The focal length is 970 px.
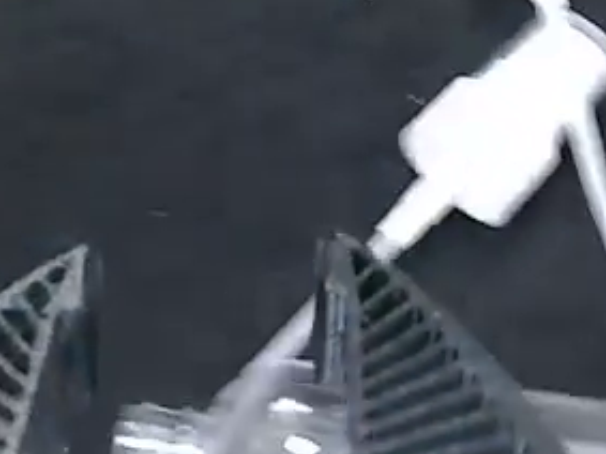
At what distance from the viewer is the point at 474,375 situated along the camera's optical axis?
10.9cm

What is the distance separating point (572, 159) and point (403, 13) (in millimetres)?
47

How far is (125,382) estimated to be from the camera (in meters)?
0.20

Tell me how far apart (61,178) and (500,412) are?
124mm

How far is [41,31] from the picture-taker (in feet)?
0.68

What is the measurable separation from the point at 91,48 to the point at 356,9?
0.06m

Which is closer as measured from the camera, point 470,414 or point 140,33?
point 470,414

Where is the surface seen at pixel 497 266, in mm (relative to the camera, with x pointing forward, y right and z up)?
(210, 40, -8)

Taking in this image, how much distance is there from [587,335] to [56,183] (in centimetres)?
11.3

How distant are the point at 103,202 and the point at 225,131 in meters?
0.03

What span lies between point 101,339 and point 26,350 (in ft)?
0.30

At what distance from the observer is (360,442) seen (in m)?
0.10

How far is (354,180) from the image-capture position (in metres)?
0.21

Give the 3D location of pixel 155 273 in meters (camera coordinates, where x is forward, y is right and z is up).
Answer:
(0.202, -0.031, -0.010)

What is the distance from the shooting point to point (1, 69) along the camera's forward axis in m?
0.20

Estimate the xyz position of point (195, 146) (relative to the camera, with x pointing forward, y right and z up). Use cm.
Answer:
(20.7, -2.3, 1.7)

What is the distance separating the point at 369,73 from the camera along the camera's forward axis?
0.21 m

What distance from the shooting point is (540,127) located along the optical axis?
0.20 meters

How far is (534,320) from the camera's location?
0.21 metres

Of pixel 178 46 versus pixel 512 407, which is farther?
pixel 178 46

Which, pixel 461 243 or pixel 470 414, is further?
pixel 461 243
